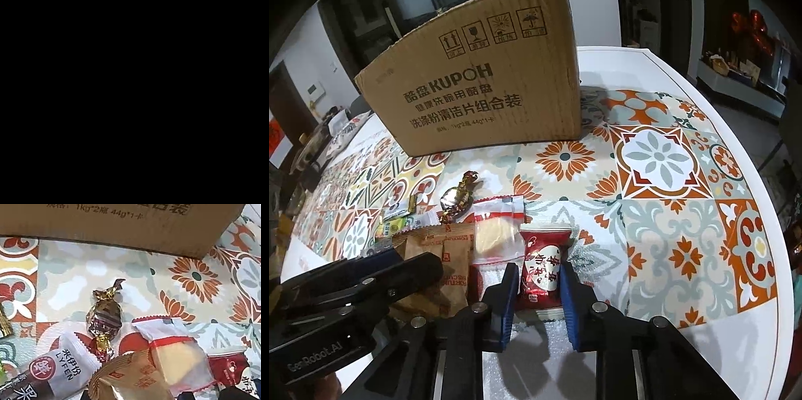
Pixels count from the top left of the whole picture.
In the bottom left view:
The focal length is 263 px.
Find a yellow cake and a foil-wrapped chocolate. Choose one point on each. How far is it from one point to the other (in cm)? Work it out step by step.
Yellow cake: pixel (177, 358), depth ≈ 16.7 cm
Foil-wrapped chocolate: pixel (104, 315), depth ≈ 16.2 cm
Offset across the image ≈ 5.3 cm
Depth offset = 16.7 - 16.2 = 0.5 cm
Total distance = √(offset across the image² + depth offset²) = √(5.3² + 0.5²) = 5.3 cm
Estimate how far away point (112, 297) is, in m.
0.171
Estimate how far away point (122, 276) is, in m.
0.200
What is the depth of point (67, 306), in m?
0.171
